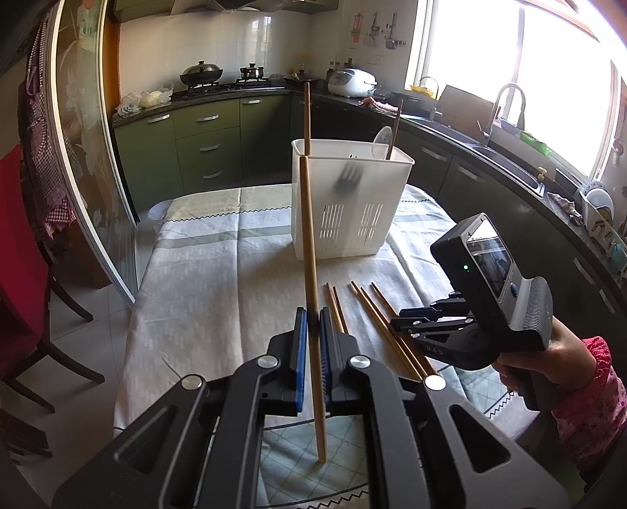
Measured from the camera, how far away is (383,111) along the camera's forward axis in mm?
1001

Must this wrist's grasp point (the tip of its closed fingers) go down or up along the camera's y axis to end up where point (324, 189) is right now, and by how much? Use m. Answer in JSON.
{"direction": "up", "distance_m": 0.109}

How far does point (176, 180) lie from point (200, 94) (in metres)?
0.631

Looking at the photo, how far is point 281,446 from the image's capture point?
0.169 metres

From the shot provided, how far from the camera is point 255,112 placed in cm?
144.4

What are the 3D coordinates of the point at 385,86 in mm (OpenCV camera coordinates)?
(545, -1259, 1394)

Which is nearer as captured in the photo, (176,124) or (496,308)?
(496,308)

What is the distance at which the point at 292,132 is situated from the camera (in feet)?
5.467

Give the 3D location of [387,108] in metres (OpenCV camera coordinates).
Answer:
(0.390, -0.763, 1.029)

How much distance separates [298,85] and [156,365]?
1.993m

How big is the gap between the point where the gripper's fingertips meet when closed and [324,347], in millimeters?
41

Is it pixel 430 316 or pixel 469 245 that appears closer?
pixel 469 245

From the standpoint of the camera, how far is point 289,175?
196.3cm

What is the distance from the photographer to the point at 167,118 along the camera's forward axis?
1.129 m

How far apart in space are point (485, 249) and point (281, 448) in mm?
244

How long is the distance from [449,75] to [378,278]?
1667 millimetres

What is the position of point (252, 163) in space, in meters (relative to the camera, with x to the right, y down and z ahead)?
(-0.458, -0.725, 1.729)

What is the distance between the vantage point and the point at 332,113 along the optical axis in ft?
4.063

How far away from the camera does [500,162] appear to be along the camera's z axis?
0.873 m

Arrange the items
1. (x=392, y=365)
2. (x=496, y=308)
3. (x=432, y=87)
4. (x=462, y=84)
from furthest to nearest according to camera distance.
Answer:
(x=432, y=87) > (x=462, y=84) > (x=392, y=365) > (x=496, y=308)

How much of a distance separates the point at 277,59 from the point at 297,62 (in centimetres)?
21.0

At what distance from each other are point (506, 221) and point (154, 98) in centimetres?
207.3

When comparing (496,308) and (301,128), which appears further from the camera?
(301,128)

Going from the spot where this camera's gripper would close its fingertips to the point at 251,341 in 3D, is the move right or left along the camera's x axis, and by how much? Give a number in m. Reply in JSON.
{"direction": "left", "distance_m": 0.066}

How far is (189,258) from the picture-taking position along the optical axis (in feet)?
1.066

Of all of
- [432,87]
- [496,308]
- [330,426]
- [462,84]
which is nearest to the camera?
[496,308]

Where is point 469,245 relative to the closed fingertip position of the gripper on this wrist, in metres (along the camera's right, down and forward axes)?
(0.111, -0.043, 0.013)
